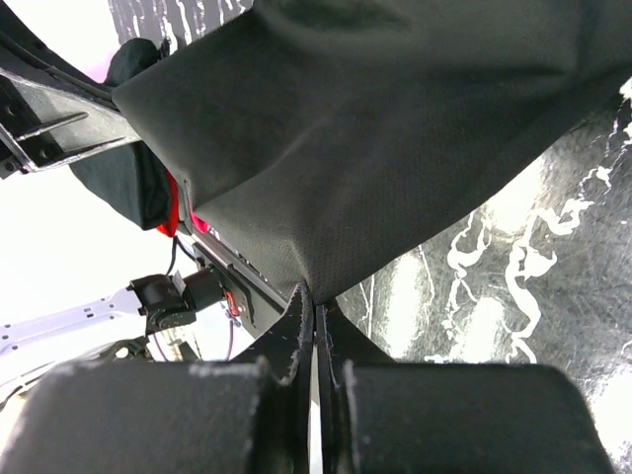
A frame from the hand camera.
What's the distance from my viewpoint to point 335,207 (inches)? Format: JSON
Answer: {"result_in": 6.0}
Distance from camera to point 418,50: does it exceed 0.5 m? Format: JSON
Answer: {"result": false}
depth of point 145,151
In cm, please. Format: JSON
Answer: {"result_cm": 51.3}
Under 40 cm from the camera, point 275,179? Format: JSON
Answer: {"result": true}
